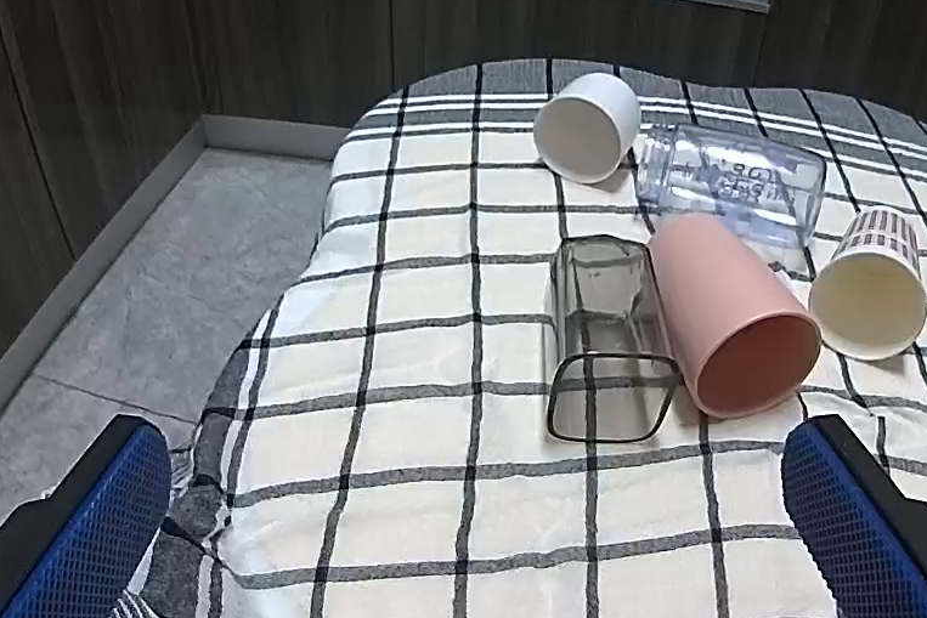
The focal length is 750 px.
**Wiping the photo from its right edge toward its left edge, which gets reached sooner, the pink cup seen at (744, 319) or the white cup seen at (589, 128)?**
the pink cup

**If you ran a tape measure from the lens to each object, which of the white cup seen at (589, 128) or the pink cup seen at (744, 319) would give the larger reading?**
the white cup

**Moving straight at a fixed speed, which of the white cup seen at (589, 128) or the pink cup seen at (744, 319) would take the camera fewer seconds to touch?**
the pink cup

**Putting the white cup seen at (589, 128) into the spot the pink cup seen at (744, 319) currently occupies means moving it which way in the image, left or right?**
right

